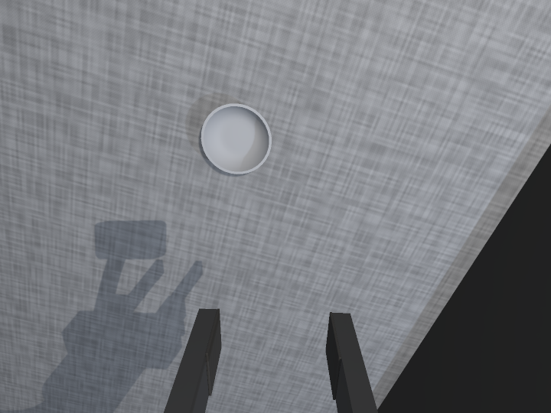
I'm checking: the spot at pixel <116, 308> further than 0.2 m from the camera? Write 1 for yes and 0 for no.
1
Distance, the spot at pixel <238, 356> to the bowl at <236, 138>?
0.367 m
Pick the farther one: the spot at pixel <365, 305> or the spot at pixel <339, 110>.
The spot at pixel <365, 305>
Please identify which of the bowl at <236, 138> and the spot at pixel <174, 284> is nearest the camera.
The bowl at <236, 138>
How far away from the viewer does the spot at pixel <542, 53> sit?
0.344 m
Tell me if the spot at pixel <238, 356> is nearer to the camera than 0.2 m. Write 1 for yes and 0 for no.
0
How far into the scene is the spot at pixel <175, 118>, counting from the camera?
0.389 m
